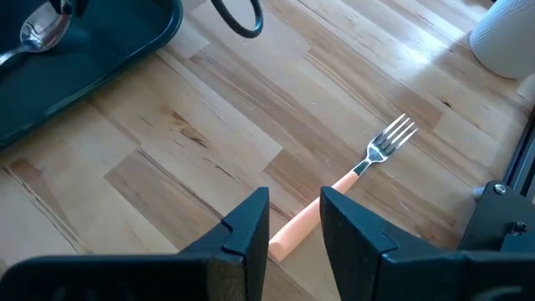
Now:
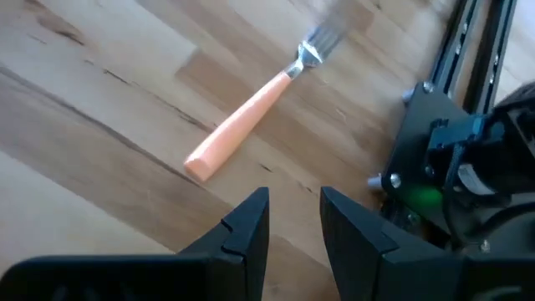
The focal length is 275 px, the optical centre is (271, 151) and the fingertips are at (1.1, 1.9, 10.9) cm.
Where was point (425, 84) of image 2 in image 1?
[497, 184]
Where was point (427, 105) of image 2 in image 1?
[500, 207]
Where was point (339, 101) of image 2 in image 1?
[404, 195]
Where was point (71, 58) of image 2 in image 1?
[197, 156]
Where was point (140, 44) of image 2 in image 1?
[242, 146]
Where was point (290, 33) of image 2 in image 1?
[361, 133]
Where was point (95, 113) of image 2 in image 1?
[208, 198]
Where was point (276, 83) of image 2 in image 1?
[345, 180]
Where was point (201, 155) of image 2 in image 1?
[279, 239]
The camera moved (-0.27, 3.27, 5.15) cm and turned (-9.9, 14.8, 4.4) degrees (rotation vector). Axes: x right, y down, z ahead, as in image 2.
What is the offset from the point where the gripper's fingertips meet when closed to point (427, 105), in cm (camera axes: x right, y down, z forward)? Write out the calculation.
Match in image 1: (500, 207)
Lens distortion: small
Corrected for the turn = (500, 207) rotated by (9.9, -14.8, -4.4) degrees = (398, 141)
Parallax in y = 141 - 105 = 36 px
Pixels from centre = 141 - 151 = -10 px
Depth = (focal length * move down - pixels from centre * move ahead) / parallax = (275 * 3.27 - (-10) * 5.15) / 36 = (899.25 - (-51.5)) / 36 = 950.75 / 36 = 26.4 cm
Right of the camera = (x - centre x) * depth / focal length = (427 - 271) * 26.4 / 275 = 15.0 cm
Down from the camera = (y - centre y) * depth / focal length = (105 - 151) * 26.4 / 275 = -4.4 cm
Offset = (right, down, depth) - fingertips = (15.0, -4.4, 26.4) - (1.1, 1.9, 10.9) = (13.9, -6.3, 15.5) cm
Between the fingers? no
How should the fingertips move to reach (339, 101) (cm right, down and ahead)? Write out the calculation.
Match in image 1: (404, 195)
Lens distortion: small
Corrected for the turn = (404, 195) rotated by (9.9, -14.8, -4.4) degrees = (325, 138)
Parallax in y = 138 - 101 = 37 px
Pixels from centre = 138 - 151 = -13 px
Depth = (focal length * move down - pixels from centre * move ahead) / parallax = (275 * 3.27 - (-13) * 5.15) / 37 = (899.25 - (-66.95)) / 37 = 966.2 / 37 = 26.1 cm
Right of the camera = (x - centre x) * depth / focal length = (339 - 271) * 26.1 / 275 = 6.5 cm
Down from the camera = (y - centre y) * depth / focal length = (101 - 151) * 26.1 / 275 = -4.7 cm
Offset = (right, down, depth) - fingertips = (6.5, -4.7, 26.1) - (1.1, 1.9, 10.9) = (5.4, -6.6, 15.2) cm
Between the fingers? no
